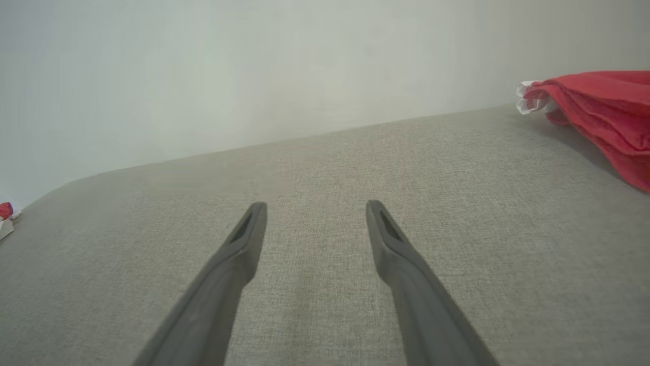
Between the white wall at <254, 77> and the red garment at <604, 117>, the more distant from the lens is the white wall.
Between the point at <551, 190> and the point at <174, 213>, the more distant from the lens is the point at <174, 213>.
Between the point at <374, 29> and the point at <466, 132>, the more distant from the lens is the point at <374, 29>.
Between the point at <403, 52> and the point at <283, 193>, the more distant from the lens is the point at <403, 52>.
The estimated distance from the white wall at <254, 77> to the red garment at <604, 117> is 49.0 cm.
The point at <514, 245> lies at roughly 14.2 cm from the camera.
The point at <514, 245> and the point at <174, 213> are 28.3 cm apart.
